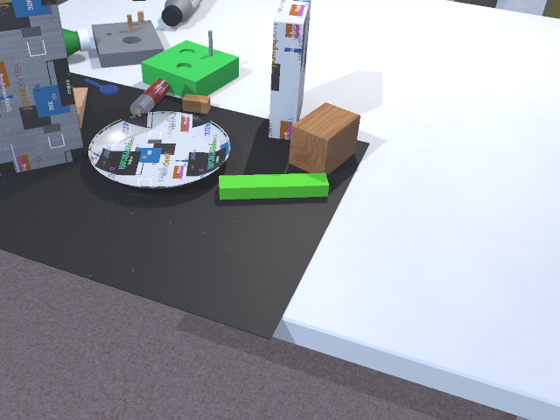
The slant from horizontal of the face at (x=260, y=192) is 90°.
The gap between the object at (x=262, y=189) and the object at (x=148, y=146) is 0.7 cm.
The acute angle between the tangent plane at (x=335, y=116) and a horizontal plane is 0°.
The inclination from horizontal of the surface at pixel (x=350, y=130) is 90°.
